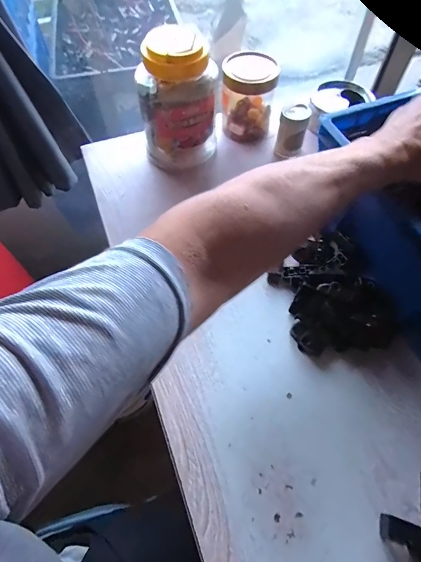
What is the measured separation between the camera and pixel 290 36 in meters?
2.090

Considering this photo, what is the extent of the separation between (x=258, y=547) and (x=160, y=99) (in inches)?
20.25

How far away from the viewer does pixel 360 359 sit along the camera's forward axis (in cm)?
38.5

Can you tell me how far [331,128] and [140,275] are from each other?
329mm

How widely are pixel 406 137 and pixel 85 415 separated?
353 millimetres

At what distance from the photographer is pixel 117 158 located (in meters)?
0.551

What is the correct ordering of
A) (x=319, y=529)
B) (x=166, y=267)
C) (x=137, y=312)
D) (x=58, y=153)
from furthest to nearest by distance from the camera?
(x=58, y=153), (x=319, y=529), (x=166, y=267), (x=137, y=312)

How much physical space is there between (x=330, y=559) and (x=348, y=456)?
0.290 feet

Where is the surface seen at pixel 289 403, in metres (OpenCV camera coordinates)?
(0.086, 0.134, 0.373)

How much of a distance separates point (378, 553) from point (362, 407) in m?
0.126

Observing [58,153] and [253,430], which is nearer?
[253,430]

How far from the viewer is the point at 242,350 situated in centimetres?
40.5

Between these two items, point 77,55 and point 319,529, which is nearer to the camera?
point 319,529

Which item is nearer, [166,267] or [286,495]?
[166,267]

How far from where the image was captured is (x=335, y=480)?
33.5 centimetres

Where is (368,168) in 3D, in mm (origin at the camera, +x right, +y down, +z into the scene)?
(140, -99, 301)

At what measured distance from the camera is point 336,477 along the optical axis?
13.25 inches

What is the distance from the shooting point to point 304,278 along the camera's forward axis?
1.402 feet

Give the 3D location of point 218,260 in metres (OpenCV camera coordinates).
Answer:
(0.005, -0.015, 0.243)

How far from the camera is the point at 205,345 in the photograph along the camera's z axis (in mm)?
407

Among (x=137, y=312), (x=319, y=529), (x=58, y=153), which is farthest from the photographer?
(x=58, y=153)

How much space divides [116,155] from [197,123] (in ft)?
0.485

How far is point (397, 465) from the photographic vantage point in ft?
1.132
